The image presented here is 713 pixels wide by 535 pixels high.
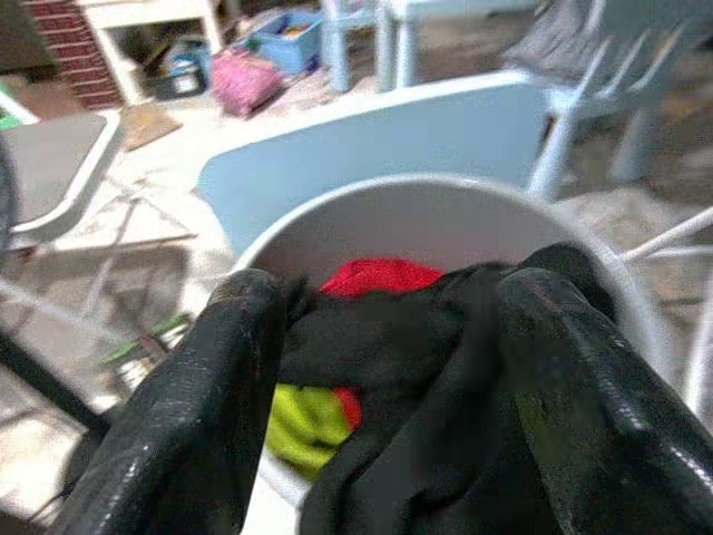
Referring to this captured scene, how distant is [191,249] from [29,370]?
649 millimetres

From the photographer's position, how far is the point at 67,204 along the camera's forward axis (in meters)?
0.770

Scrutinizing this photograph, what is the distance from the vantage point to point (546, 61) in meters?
1.147

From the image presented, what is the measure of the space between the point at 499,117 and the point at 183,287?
921 millimetres

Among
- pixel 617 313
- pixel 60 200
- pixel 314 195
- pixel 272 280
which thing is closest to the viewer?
pixel 272 280

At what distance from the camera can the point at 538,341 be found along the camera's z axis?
0.273 feet

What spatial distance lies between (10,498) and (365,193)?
0.926 meters

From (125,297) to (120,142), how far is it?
39.4 centimetres

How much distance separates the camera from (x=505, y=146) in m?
0.487

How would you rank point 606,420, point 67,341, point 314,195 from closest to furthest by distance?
point 606,420 → point 314,195 → point 67,341

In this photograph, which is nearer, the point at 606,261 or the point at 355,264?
the point at 606,261

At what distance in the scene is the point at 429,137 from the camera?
0.457m

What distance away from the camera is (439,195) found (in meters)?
0.444

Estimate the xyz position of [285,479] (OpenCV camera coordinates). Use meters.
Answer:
(-0.044, 0.125, 0.268)

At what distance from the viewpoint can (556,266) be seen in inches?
12.72

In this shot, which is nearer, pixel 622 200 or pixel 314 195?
pixel 314 195

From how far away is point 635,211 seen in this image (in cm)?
120.5

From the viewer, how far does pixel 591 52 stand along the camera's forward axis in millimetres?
1052

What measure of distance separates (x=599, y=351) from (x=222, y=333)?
2.27 inches

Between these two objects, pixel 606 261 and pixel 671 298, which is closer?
pixel 606 261

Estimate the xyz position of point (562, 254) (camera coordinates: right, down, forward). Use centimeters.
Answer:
(15.1, -1.1, 33.6)

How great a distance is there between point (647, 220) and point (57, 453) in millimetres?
1483

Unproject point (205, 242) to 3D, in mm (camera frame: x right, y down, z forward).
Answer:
(-423, -75, 1235)
